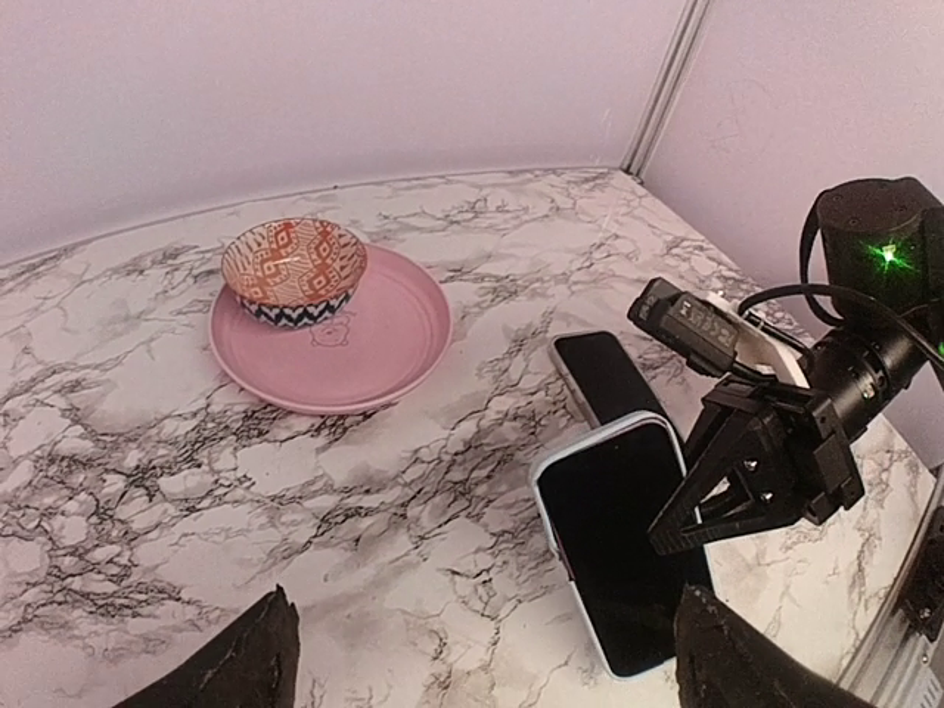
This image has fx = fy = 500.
Question: Where does the pink plate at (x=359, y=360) sit laterally compared with the fingertips? Don't use digits.
Answer: ninety-eight millimetres to the left

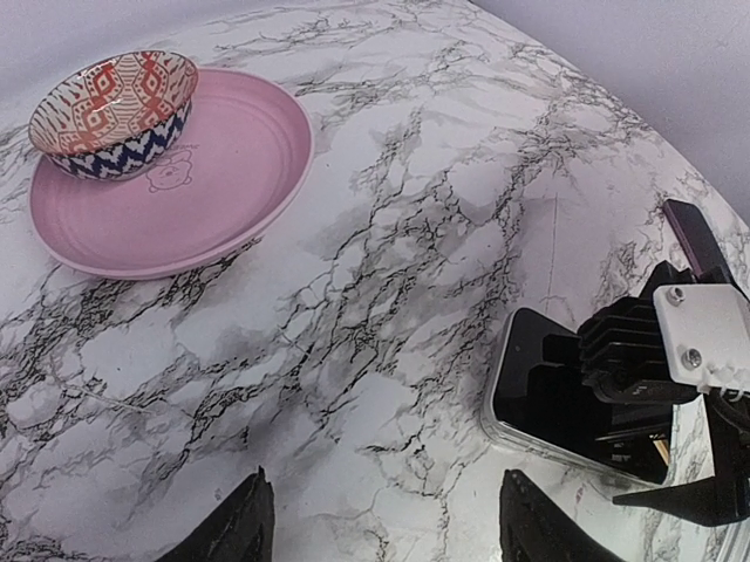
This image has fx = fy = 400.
Question: Where does the pink plate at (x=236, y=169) sit laterally compared with the fingertips? Don't use digits.
Answer: one hundred millimetres to the left

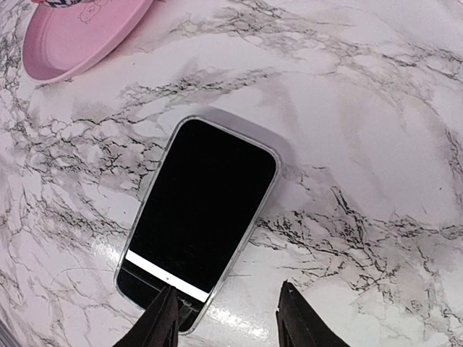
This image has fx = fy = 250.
Question: Where does the phone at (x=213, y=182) sit laterally compared with the fingertips? Don't use digits.
Answer: eight millimetres to the left

